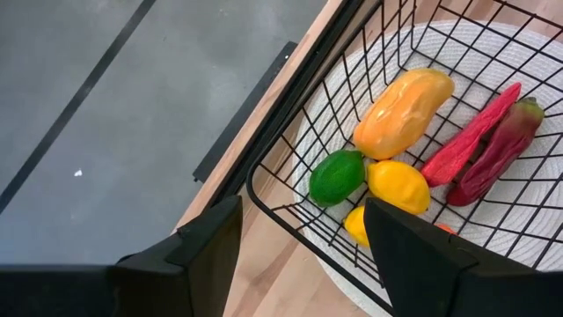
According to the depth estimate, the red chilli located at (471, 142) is 11.7 inches from the camera.
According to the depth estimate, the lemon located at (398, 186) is 11.1 inches from the camera.
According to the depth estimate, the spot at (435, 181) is 11.5 inches from the camera.
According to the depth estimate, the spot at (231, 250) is 3.5 inches from the camera.
